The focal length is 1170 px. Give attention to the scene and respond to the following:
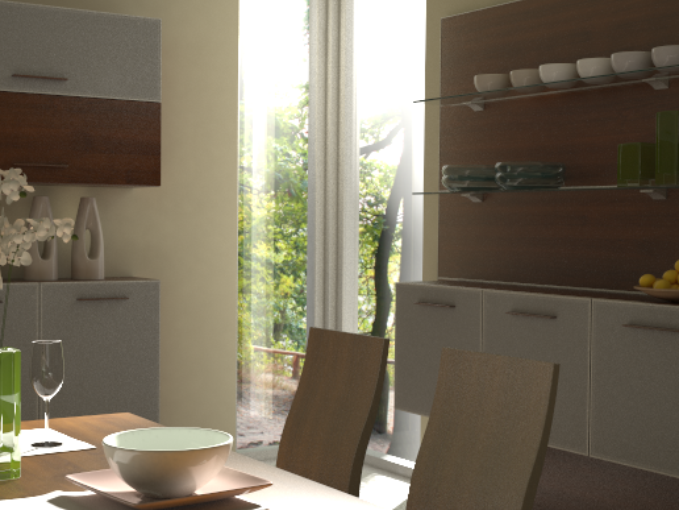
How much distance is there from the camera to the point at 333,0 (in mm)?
6458

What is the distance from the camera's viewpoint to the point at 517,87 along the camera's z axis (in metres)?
4.61

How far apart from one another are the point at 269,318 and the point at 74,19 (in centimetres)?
195

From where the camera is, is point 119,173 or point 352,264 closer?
point 119,173

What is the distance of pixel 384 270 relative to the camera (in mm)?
6147

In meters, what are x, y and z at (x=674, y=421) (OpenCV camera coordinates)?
(1.11, 0.55, 3.81)

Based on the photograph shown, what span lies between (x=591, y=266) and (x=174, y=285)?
7.46 ft

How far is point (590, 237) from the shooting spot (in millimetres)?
4627

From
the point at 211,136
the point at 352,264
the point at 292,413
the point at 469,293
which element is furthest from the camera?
the point at 352,264

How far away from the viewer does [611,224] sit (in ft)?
14.9

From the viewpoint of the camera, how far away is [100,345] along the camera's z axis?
5.40 meters

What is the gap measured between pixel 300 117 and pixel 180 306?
4.16ft

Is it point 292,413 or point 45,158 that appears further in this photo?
point 45,158

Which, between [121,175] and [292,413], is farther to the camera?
[121,175]

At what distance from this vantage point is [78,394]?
535cm

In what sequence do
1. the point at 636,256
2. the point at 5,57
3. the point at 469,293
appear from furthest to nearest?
1. the point at 5,57
2. the point at 469,293
3. the point at 636,256

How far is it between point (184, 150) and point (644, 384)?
2.89m

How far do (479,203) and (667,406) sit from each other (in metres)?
1.63

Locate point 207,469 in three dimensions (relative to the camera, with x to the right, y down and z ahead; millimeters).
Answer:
(-231, 376, 2051)

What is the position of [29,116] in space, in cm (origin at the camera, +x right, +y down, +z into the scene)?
(-136, -61, 519)

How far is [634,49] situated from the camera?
14.5 ft

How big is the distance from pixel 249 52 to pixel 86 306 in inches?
68.6

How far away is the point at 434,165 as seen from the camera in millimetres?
5570
